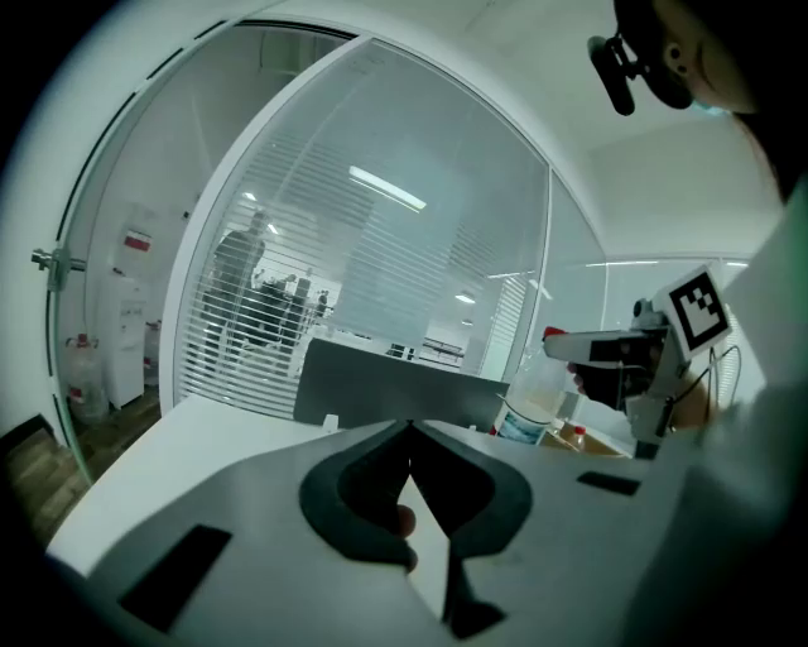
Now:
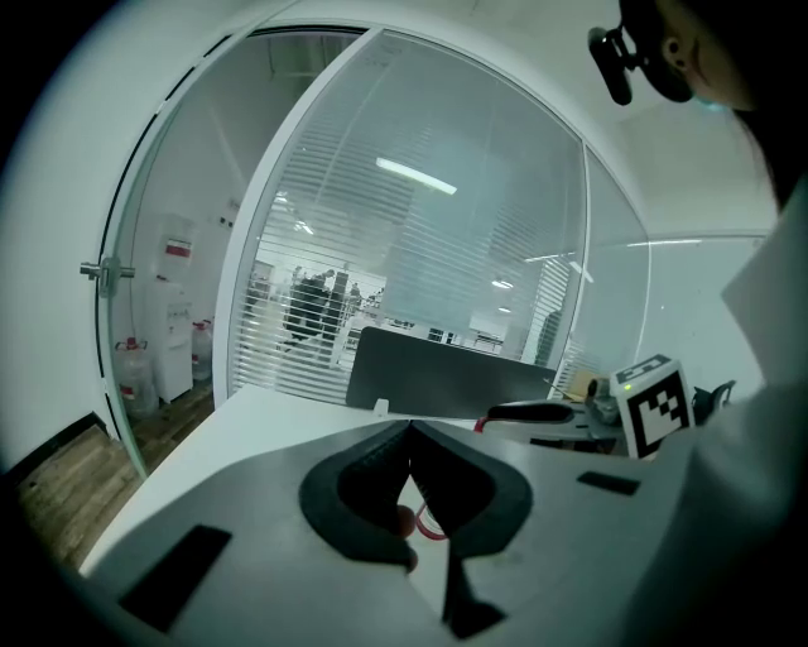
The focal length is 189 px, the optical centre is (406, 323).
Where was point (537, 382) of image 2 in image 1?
[491, 397]
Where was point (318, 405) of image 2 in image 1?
[267, 418]
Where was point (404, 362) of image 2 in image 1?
[353, 376]
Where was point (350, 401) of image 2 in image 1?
[297, 415]
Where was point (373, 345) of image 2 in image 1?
[324, 358]
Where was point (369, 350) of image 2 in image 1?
[319, 364]
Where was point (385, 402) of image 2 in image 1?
[335, 418]
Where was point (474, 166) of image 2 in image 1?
[437, 182]
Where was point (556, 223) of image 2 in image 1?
[515, 242]
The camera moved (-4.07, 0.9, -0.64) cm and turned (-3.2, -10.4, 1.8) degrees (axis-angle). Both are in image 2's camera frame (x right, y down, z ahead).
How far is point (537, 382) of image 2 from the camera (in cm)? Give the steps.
In image 1: (491, 397)
Lens distortion: too large to triangulate
Depth ≈ 66.4 cm
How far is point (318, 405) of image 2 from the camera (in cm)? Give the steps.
In image 1: (267, 418)
Lens distortion: too large to triangulate
Depth ≈ 48.4 cm
